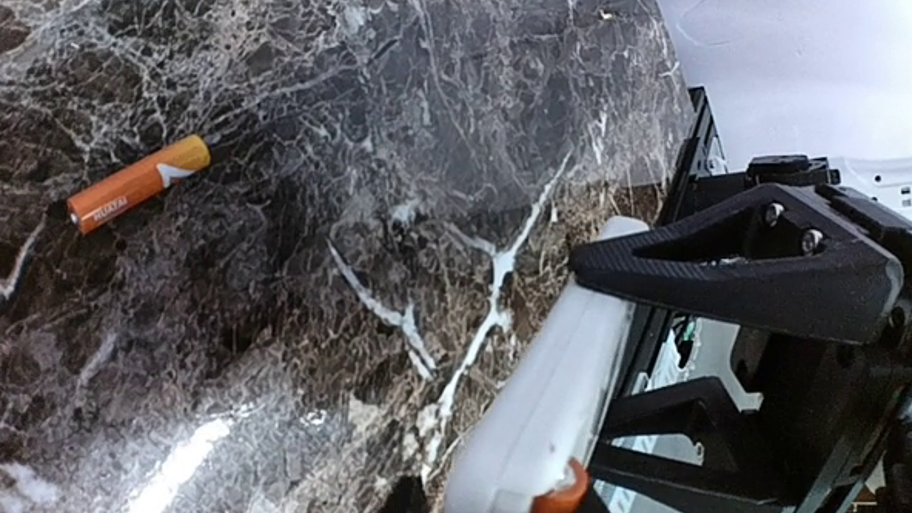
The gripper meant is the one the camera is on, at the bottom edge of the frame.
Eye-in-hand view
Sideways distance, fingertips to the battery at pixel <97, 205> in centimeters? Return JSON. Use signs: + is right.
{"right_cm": -10.0}

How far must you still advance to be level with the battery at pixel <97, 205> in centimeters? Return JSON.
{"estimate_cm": 3.9}

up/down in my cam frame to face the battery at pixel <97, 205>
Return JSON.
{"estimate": "up"}

